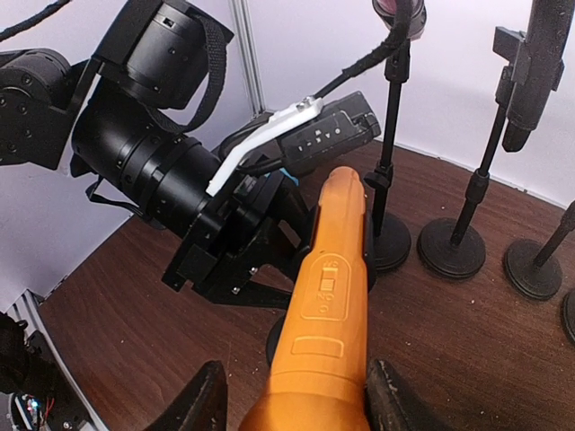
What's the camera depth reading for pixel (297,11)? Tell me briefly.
56.3 centimeters from the camera.

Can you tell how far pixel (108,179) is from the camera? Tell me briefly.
Somewhere near 16.9 centimeters.

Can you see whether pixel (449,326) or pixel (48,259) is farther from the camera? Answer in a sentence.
I think pixel (48,259).

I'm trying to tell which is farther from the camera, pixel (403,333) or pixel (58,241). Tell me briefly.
Pixel (58,241).

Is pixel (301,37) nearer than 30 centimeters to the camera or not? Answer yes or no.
No

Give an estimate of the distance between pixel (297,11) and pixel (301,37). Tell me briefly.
Close to 6.2 centimeters.

